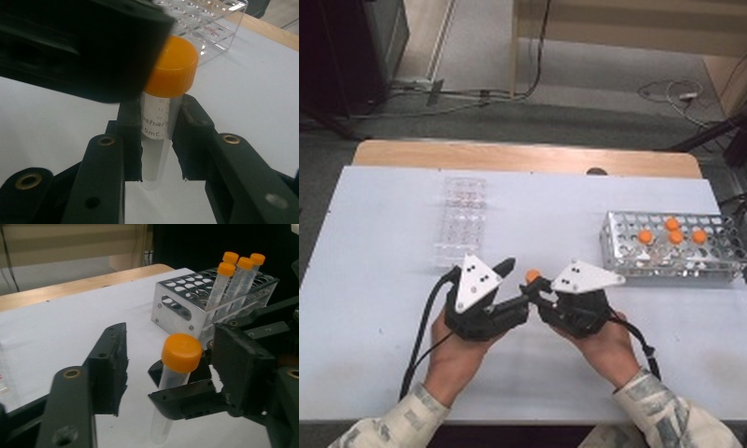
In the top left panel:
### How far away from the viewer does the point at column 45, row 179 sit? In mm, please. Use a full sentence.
In camera coordinates, the point at column 45, row 179 has a depth of 58 mm.

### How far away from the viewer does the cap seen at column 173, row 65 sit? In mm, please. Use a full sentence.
In camera coordinates, the cap seen at column 173, row 65 has a depth of 63 mm.

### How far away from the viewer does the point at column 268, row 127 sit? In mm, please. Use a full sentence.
In camera coordinates, the point at column 268, row 127 has a depth of 228 mm.

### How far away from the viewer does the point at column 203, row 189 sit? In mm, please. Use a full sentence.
In camera coordinates, the point at column 203, row 189 has a depth of 179 mm.

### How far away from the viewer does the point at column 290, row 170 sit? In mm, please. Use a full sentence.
In camera coordinates, the point at column 290, row 170 has a depth of 197 mm.

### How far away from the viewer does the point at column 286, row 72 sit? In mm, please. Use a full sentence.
In camera coordinates, the point at column 286, row 72 has a depth of 294 mm.

